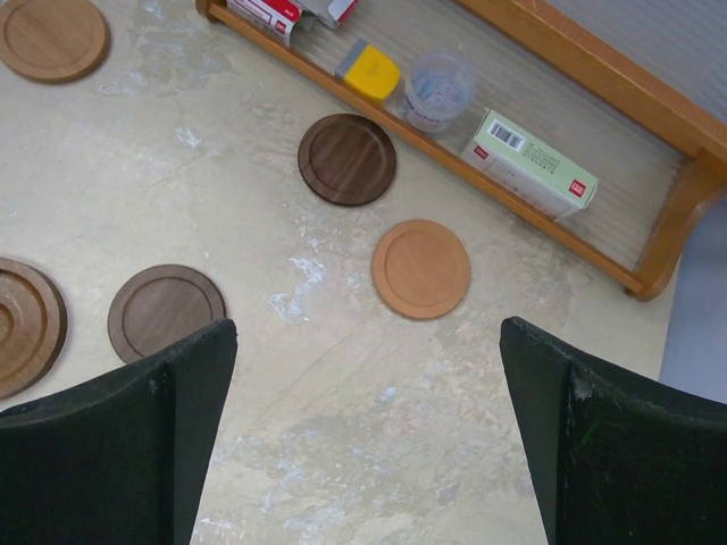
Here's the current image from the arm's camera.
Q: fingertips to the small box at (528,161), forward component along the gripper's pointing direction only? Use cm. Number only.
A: 23.2
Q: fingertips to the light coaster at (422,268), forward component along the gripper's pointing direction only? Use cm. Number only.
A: 17.6
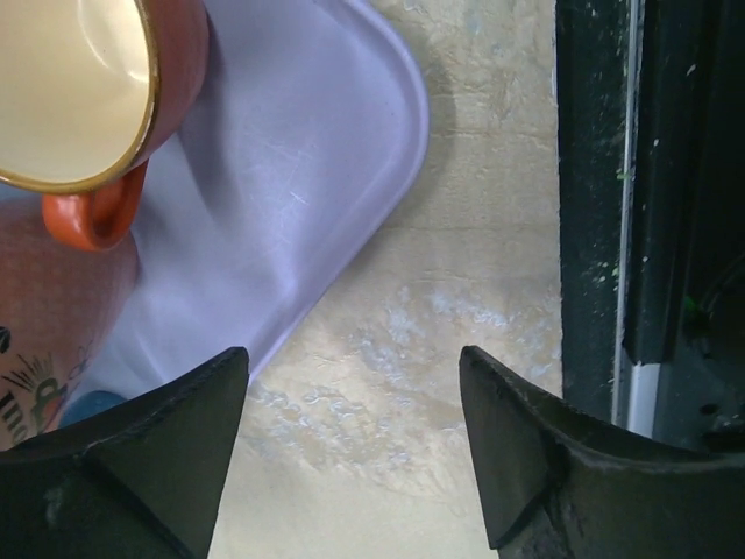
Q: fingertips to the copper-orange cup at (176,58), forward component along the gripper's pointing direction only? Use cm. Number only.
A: 1.6
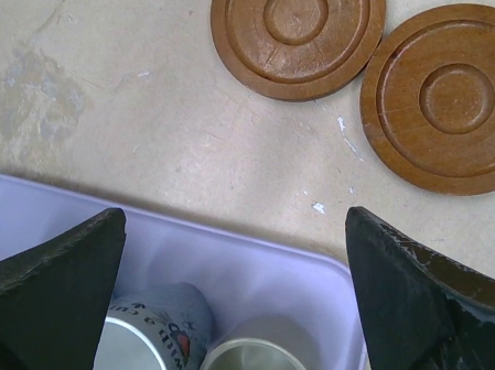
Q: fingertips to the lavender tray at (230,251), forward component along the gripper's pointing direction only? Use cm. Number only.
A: 5.6
